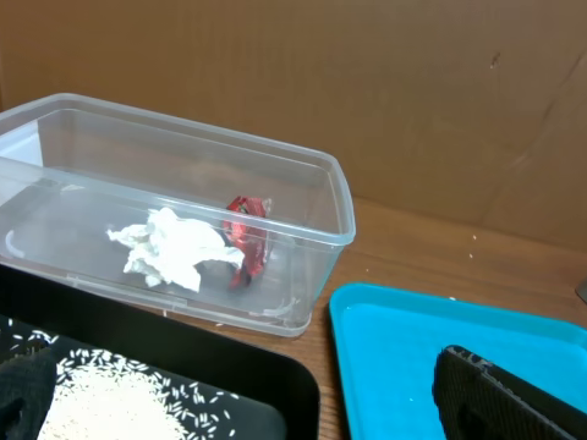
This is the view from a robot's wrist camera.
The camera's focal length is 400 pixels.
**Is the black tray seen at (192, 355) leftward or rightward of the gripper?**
The answer is left.

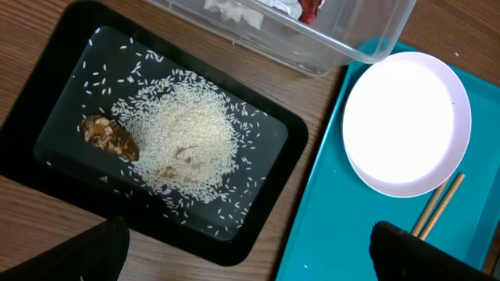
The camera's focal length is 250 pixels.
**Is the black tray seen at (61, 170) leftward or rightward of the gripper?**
The answer is left.

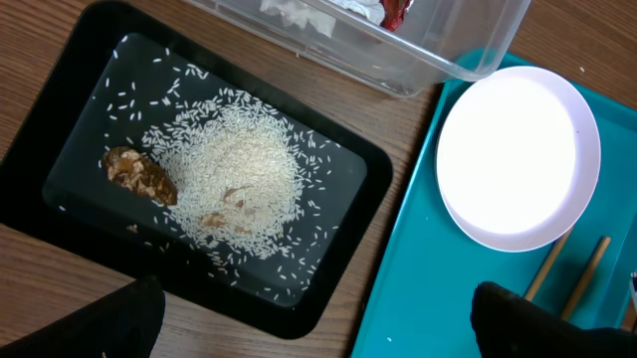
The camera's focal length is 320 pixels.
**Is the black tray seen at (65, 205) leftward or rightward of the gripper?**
The answer is left.

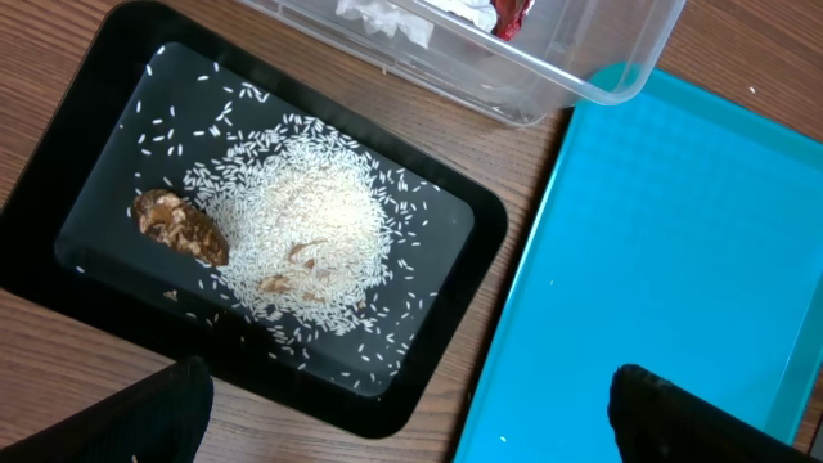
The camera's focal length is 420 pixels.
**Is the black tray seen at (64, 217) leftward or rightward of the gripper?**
The answer is left.

